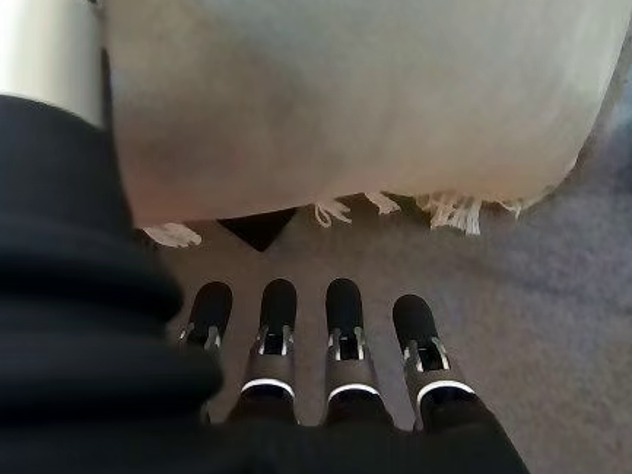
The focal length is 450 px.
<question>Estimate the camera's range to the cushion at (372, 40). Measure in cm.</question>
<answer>About 13.4 cm.</answer>
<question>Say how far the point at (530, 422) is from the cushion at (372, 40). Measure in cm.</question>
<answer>About 35.5 cm.</answer>
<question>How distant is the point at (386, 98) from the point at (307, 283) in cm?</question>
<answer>About 30.8 cm.</answer>
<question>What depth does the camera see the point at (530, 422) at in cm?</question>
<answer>About 38.4 cm.</answer>
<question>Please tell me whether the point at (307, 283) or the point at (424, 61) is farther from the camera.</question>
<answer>The point at (307, 283).</answer>
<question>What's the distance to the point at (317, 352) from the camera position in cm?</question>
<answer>About 45.4 cm.</answer>
